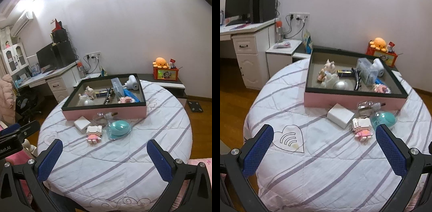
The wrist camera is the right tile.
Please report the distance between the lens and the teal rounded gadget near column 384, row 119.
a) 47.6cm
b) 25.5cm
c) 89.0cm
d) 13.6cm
b
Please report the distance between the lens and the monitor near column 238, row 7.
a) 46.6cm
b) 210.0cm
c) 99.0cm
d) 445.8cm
c
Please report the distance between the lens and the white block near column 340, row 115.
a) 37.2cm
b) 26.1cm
b
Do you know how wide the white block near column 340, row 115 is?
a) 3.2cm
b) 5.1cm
b
